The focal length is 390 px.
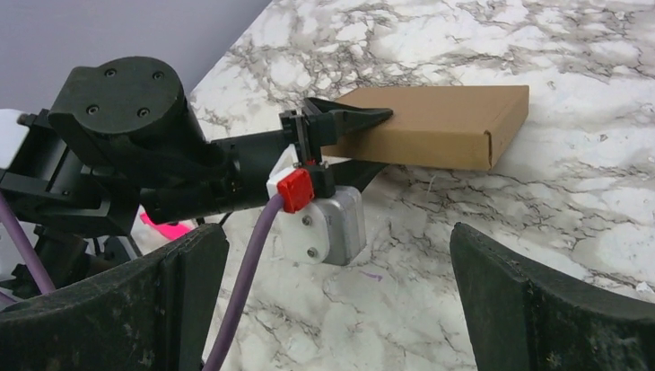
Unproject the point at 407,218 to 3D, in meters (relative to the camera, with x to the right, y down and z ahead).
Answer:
(0.082, 0.034, 0.393)

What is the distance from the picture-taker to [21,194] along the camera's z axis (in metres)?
0.262

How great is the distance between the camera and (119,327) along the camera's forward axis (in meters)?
0.084

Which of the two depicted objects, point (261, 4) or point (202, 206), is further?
point (261, 4)

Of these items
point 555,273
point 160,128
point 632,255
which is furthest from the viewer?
point 632,255

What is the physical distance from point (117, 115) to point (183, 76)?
62.0 centimetres

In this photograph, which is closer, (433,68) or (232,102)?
(433,68)

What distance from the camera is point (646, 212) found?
0.947 ft

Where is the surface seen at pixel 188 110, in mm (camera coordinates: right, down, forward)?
(-81, -44, 232)

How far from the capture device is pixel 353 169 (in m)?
0.333

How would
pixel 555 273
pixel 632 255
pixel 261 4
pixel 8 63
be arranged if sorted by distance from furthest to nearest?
pixel 261 4 > pixel 8 63 > pixel 632 255 > pixel 555 273

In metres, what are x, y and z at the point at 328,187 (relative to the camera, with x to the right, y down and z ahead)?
(0.001, 0.001, 0.213)

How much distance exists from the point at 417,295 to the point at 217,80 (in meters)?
0.548

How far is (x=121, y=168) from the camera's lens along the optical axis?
239 millimetres

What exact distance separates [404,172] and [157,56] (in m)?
0.556

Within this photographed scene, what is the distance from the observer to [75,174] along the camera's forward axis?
0.884 ft

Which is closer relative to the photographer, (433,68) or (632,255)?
(632,255)

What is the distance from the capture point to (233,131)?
61.8 cm

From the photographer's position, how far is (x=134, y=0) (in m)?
0.678

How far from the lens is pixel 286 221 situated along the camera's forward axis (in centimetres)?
22.4

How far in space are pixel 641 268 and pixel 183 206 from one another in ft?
1.111

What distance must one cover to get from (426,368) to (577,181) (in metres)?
0.207

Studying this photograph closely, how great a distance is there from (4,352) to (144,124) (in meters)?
0.168
